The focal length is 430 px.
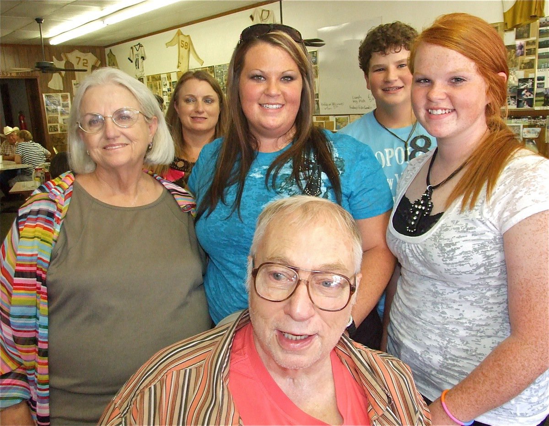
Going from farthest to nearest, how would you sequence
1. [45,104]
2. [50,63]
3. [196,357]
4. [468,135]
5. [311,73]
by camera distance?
[45,104] → [50,63] → [311,73] → [468,135] → [196,357]

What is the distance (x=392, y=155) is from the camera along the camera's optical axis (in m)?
2.18

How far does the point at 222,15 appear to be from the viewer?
304 inches

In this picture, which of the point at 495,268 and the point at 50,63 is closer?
the point at 495,268

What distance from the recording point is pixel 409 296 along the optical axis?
4.77 feet

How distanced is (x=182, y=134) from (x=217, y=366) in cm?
242

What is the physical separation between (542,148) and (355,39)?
9.44 ft

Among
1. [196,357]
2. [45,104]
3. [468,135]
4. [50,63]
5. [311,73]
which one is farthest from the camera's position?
[45,104]

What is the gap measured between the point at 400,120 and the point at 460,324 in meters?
1.24

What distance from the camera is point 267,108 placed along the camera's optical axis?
1.61 meters

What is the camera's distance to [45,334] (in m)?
1.49

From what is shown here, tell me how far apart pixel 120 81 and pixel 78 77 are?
38.2 feet

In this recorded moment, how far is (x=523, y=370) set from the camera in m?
1.13

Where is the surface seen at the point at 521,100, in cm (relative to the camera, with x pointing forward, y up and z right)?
(413, 108, 236)

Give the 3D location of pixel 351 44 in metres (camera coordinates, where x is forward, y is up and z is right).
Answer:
(5.89, 2.30, 1.04)

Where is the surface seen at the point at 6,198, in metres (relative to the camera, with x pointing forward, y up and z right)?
(7.38, 0.25, -4.58)

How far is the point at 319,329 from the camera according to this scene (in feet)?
3.64

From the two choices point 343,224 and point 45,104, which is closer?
point 343,224

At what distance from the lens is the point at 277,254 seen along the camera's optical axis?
1.14 m

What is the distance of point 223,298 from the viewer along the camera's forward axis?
1.66m

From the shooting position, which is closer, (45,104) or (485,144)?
(485,144)

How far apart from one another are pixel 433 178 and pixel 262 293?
74cm

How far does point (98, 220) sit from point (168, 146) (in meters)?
0.49
